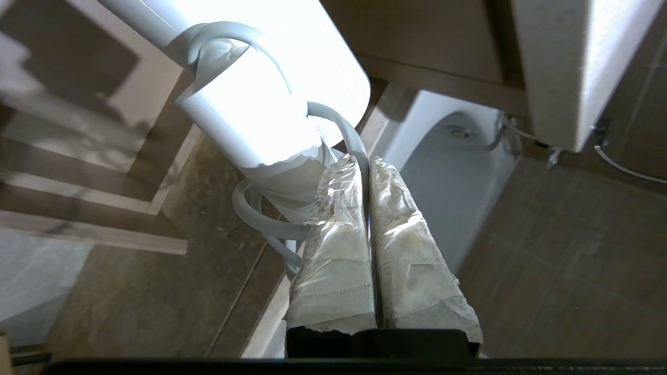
Query: How far does the camera sit from pixel (70, 203)? A rough figure will do. Tell me briefly.
Result: Roughly 442 mm.
Query: Which is farther away in this picture, pixel (221, 322) or pixel (594, 209)? Answer in a sentence.
Result: It's pixel (594, 209).
Query: Which object lies further away from the lens, pixel (365, 123) or pixel (34, 258)? Answer in a sentence.
Result: Pixel (34, 258) is the farther one.
